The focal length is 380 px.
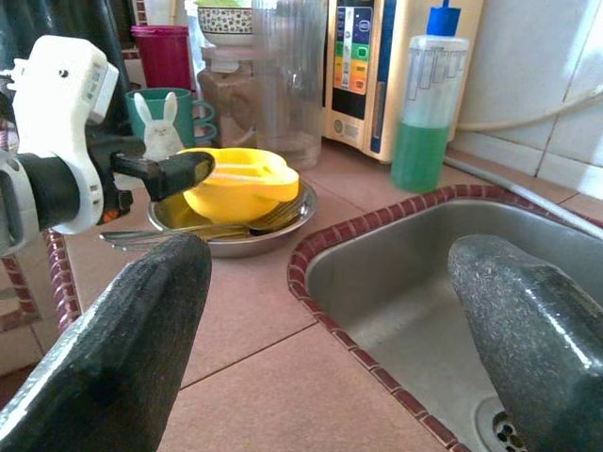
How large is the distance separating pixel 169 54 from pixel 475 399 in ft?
2.432

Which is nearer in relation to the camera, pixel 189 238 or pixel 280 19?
pixel 189 238

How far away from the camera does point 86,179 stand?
229 millimetres

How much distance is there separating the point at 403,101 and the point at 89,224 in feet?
1.123

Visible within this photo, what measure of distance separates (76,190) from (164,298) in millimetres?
198

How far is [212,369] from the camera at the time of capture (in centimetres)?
23.3

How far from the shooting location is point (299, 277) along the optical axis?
0.320 meters

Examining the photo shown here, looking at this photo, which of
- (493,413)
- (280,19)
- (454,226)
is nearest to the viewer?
(493,413)

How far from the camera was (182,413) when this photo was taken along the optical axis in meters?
0.207

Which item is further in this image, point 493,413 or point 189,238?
point 493,413

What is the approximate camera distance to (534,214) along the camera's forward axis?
43.5 centimetres

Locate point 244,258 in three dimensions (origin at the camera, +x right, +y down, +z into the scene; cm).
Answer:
(-4.9, 3.3, 33.4)

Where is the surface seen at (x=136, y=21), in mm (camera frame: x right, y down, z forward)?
(-360, -440, 822)

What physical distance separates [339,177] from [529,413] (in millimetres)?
434

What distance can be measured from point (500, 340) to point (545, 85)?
0.515 meters

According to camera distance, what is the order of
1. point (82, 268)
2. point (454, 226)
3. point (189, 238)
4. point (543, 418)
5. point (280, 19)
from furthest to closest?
point (454, 226), point (280, 19), point (82, 268), point (189, 238), point (543, 418)

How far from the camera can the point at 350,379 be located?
228 mm

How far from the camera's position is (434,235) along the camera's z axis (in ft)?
1.558

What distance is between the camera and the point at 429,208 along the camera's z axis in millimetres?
453

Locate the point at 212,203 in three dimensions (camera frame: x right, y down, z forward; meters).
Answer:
(-0.080, -0.016, 0.344)

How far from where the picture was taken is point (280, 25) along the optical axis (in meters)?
0.435
